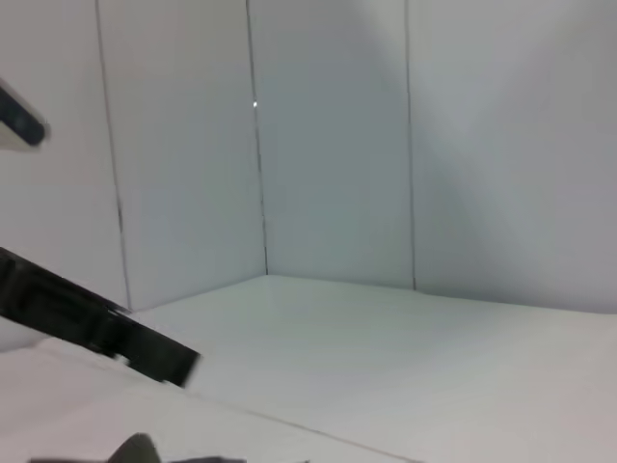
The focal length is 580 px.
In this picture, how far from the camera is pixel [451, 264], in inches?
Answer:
about 42.0 inches
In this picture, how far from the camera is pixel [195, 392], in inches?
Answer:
about 28.7 inches
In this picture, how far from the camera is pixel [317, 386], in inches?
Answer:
about 28.2 inches
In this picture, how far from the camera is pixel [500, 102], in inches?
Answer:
about 38.2 inches
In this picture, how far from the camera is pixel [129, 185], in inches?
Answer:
about 41.0 inches
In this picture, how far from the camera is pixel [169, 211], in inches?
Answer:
about 43.8 inches
